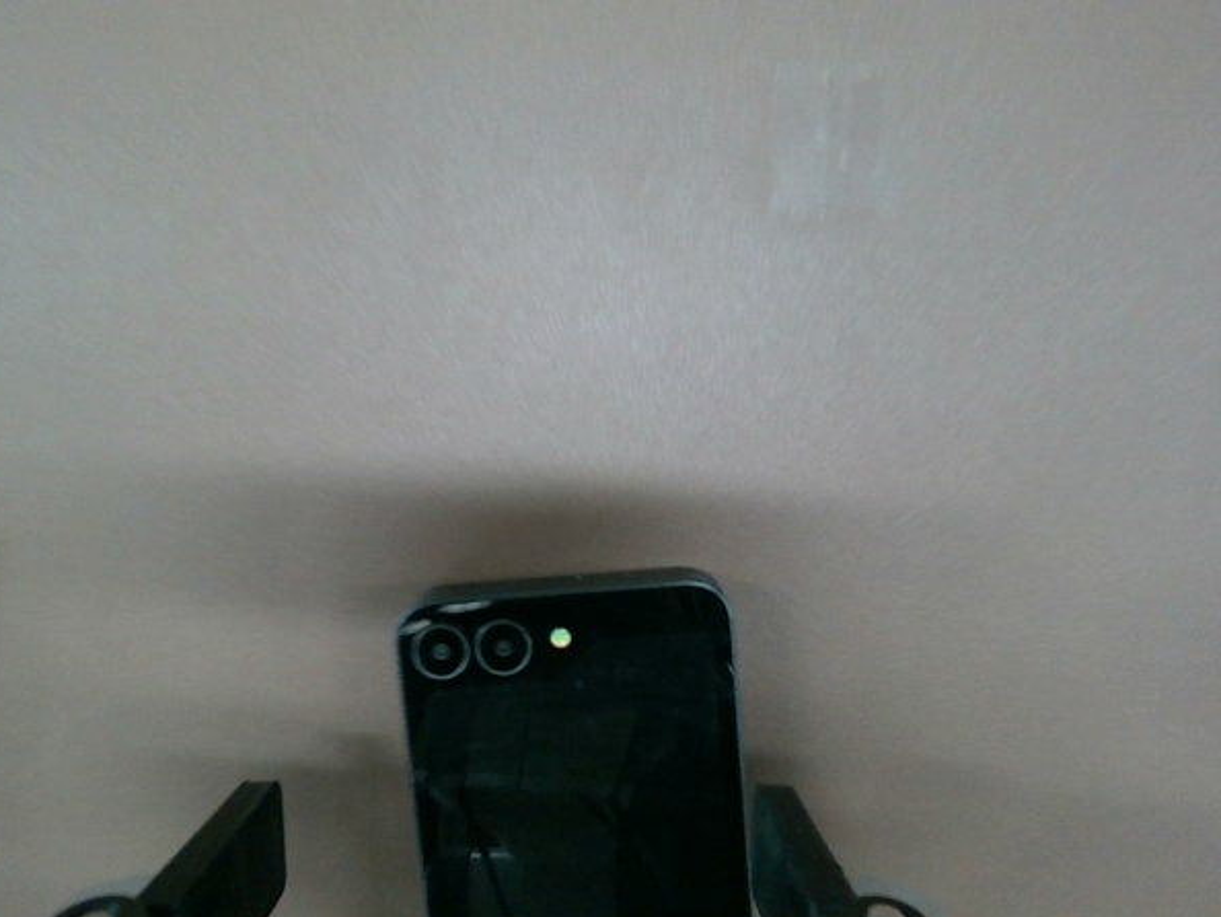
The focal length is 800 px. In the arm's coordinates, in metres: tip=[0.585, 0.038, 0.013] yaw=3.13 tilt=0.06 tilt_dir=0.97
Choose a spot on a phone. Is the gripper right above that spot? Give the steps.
Phone: at (570, 704)
Where the gripper would land: (519, 803)
Error right in the image: about 0.011 m
Error up in the image: about 0.022 m
Image right, in the arm's axes = (cos(yaw), sin(yaw)) = (cos(3.13), sin(3.13)) = (-1.000, 0.012)
Image up, in the arm's axes = (-sin(yaw), cos(yaw)) = (-0.012, -1.000)
Move = error right * image right + error up * image up = 0.011 * (-1.000, 0.012) + 0.022 * (-0.012, -1.000) = (-0.011, -0.022) m
Target = tip + move = (0.585, 0.038) + (-0.011, -0.022) = (0.574, 0.016) m
Distance to move = sqrt((-0.011)^2 + (-0.022)^2) = 0.025 m
Lined up (within 0.02 m)? 0.025 >= 0.02, so no
